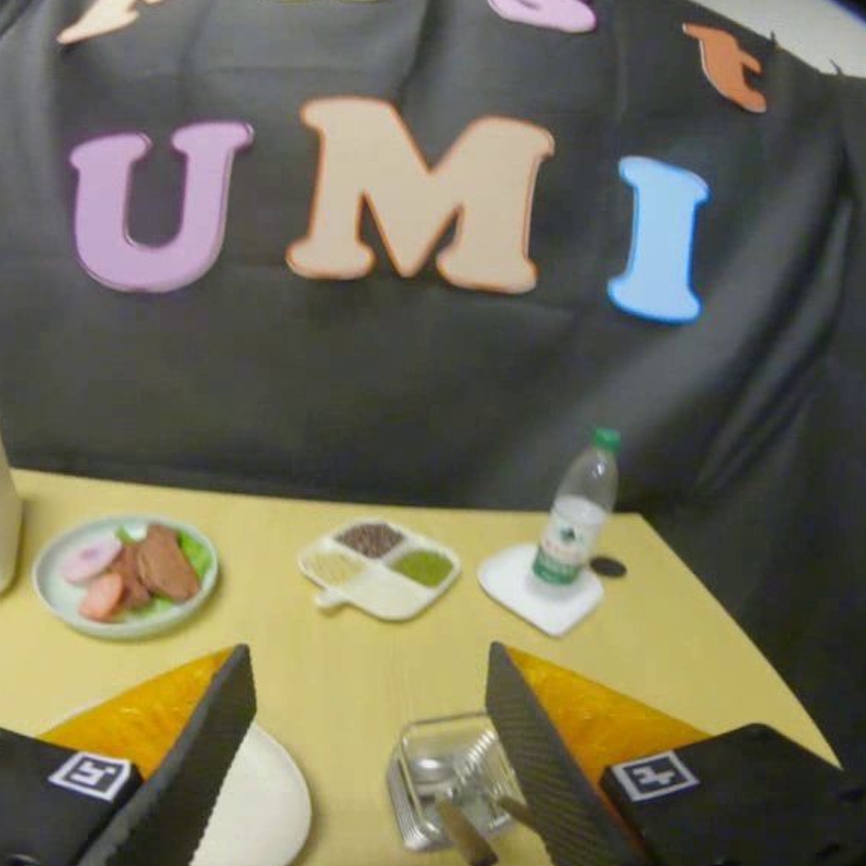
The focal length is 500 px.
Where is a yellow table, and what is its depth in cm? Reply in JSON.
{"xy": [348, 654], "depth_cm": 44.1}
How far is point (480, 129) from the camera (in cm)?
54.1
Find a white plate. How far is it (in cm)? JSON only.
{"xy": [261, 822], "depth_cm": 24.3}
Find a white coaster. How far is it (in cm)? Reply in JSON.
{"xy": [533, 595], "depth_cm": 54.3}
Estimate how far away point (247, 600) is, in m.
0.502
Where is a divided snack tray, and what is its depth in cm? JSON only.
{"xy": [382, 570], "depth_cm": 57.1}
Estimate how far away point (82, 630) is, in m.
0.393
